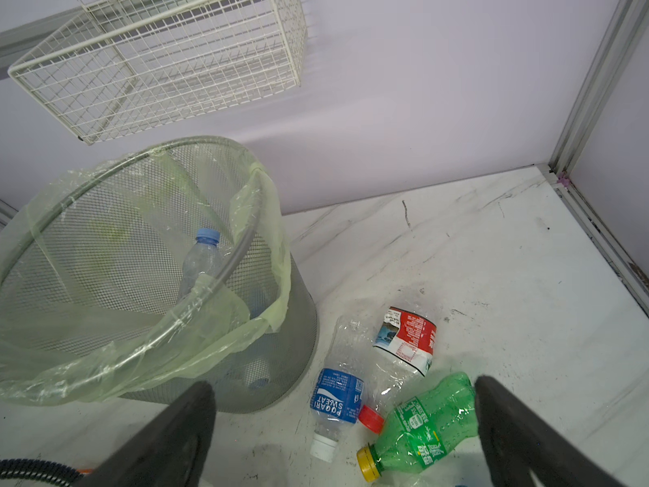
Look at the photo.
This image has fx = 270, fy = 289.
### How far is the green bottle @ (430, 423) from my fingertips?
Around 27.1 centimetres.

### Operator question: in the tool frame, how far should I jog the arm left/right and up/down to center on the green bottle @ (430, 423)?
Right by 9.9 centimetres, then down by 22.0 centimetres.

